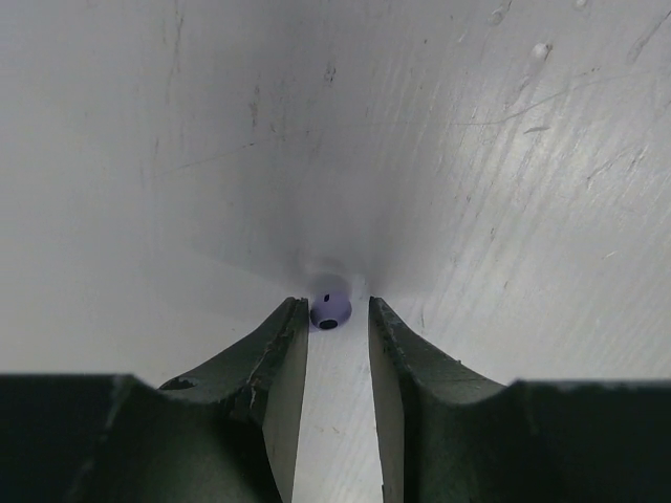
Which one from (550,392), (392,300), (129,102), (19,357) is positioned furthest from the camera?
(19,357)

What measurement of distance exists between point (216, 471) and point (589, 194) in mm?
127

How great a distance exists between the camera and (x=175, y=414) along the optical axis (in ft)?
0.138

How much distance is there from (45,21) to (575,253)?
0.593 ft

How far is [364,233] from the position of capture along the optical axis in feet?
0.468

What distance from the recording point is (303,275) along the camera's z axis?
15.4cm

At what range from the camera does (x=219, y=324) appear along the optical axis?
0.172 metres

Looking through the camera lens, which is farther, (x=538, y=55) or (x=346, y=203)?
(x=346, y=203)

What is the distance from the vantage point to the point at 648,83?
0.359 feet

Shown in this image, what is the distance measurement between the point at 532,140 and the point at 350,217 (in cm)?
6.0

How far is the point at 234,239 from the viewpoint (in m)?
0.151

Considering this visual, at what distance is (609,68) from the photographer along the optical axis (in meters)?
0.109

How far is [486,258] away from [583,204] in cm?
3.3

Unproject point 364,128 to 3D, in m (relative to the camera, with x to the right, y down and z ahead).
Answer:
(0.009, -0.039, 0.125)

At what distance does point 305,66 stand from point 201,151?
44 mm

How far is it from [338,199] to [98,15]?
0.089 meters

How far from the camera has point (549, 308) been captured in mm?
148

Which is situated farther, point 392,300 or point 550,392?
point 392,300

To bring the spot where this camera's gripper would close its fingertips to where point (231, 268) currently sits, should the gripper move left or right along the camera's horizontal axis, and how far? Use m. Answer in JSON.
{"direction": "left", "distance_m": 0.040}

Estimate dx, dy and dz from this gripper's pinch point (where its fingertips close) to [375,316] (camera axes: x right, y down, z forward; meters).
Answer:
(0.012, 0.000, -0.029)

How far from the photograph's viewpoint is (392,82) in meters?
0.118

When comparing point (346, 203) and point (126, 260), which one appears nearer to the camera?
point (346, 203)

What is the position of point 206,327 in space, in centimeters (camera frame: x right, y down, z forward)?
(-5.5, 3.1, 17.4)

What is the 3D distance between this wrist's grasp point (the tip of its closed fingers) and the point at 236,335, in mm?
52

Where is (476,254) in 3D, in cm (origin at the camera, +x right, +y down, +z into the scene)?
(4.8, -0.1, 14.1)

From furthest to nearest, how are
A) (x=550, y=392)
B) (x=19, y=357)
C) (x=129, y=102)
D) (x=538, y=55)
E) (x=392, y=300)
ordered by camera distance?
(x=19, y=357) > (x=392, y=300) > (x=129, y=102) > (x=538, y=55) > (x=550, y=392)

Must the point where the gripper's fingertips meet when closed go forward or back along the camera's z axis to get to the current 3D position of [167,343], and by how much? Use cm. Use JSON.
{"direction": "forward", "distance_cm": 3.3}
